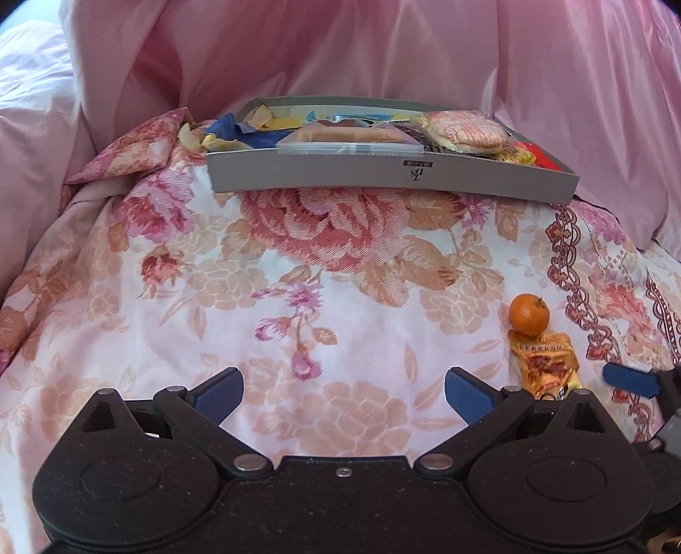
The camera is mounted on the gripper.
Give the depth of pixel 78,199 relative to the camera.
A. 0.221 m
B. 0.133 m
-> A.
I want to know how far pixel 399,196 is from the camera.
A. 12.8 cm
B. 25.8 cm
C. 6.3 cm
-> B.
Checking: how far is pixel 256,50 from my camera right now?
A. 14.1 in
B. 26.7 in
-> A.
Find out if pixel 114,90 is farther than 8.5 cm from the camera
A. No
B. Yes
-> B.
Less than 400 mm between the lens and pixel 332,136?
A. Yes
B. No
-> A.
